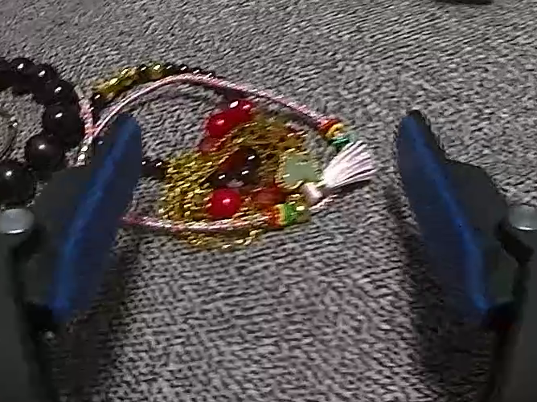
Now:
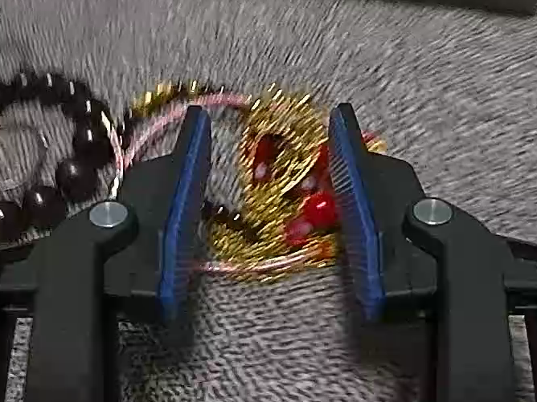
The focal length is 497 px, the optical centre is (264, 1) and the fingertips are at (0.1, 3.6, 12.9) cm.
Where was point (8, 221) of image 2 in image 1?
out of view
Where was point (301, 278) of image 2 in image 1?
[261, 246]
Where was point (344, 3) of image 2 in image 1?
out of view
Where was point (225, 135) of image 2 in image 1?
[187, 117]
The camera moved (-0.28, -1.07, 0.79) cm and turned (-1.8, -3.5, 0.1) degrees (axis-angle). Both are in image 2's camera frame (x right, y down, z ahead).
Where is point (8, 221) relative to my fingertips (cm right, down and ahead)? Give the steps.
Same point in image 1: out of view, so can't triangulate
Depth by eye ~ 13.0 cm
Right of the camera ~ -8.1 cm
Down from the camera ~ 7.0 cm
From the fingertips = (right, down, depth) - fingertips = (-8.1, 7.0, 13.0) - (0.1, 3.6, 12.9) = (-8.2, 3.4, 0.1) cm
Would closing now pinch that exact spot? no
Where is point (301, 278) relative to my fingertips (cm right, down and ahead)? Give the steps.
Same point in image 1: (261, 246)
Lens distortion: too large to triangulate
Depth by eye ~ 11.1 cm
Right of the camera ~ 0.9 cm
Down from the camera ~ 7.0 cm
From the fingertips = (right, down, depth) - fingertips = (0.9, 7.0, 11.1) - (0.1, 3.6, 12.9) = (0.8, 3.4, -1.8) cm
Would closing now pinch that exact spot? no
